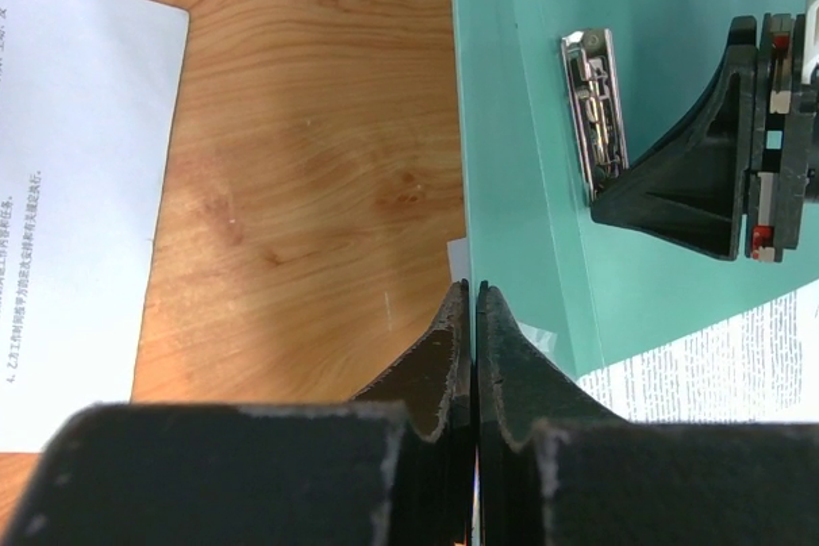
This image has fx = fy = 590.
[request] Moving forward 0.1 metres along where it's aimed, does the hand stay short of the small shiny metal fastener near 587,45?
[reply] yes
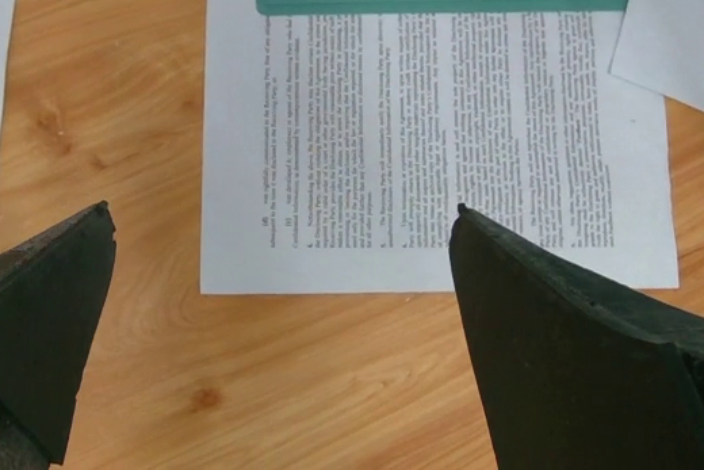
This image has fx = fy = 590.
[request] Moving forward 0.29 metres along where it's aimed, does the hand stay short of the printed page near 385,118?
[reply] no
